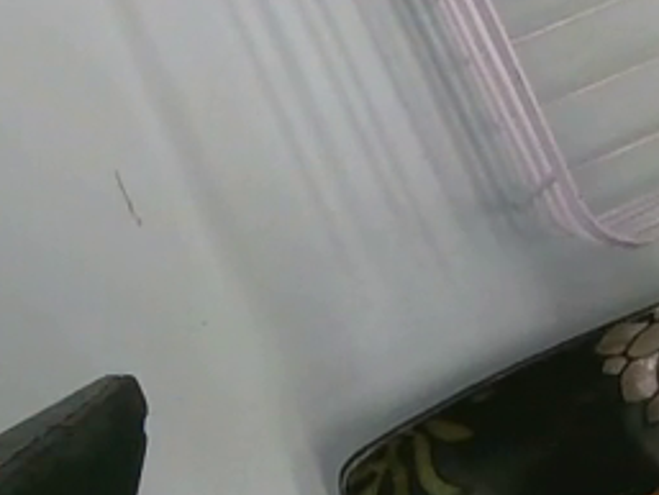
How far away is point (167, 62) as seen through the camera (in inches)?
16.70

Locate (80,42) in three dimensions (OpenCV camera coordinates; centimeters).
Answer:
(-10.0, -8.3, 42.3)

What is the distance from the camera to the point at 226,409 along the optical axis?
40.4cm

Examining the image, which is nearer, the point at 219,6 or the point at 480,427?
the point at 480,427

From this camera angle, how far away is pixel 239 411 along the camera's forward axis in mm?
405

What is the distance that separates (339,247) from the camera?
417mm

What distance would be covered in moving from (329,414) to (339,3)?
173 millimetres

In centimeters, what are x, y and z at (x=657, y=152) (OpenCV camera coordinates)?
(14.6, -4.2, 43.2)

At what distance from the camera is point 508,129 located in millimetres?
413

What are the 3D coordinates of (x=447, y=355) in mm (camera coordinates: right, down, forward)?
(49, 45, 413)

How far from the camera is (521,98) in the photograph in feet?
1.28

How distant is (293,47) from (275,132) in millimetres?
37

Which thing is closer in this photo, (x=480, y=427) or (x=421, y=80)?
(x=480, y=427)

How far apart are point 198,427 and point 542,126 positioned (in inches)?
7.02

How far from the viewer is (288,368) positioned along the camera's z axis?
16.08 inches

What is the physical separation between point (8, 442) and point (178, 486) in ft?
0.95

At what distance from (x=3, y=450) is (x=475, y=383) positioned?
289 millimetres

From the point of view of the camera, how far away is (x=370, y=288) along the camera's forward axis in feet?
1.36

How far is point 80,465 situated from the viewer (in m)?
0.13

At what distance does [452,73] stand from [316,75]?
0.191 ft
